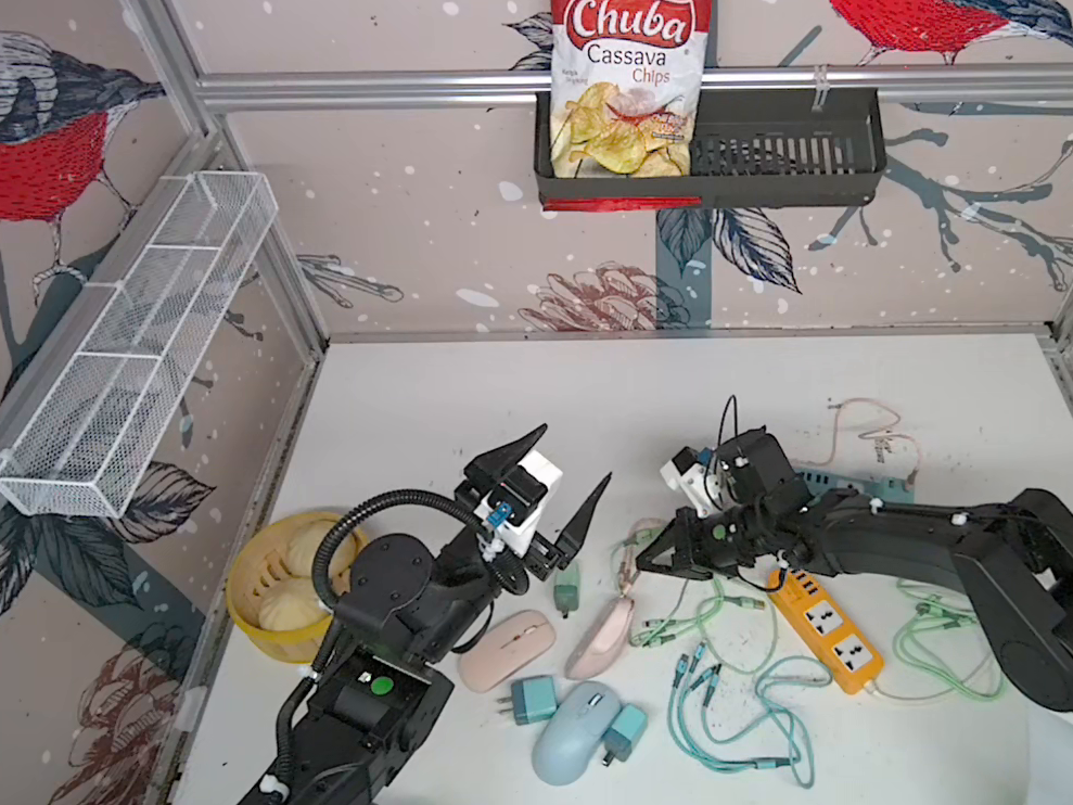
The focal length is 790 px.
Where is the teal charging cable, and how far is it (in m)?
(775, 739), 0.849 m
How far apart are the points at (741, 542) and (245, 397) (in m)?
0.81
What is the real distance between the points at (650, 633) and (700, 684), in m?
0.08
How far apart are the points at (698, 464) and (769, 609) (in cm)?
20.2
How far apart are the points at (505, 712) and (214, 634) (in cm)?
40.7
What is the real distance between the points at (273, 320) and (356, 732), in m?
0.82
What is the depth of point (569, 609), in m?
0.93
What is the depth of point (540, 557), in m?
0.63
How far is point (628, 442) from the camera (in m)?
1.15
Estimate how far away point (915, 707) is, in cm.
87.4
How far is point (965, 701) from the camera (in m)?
0.87
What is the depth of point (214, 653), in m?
0.97
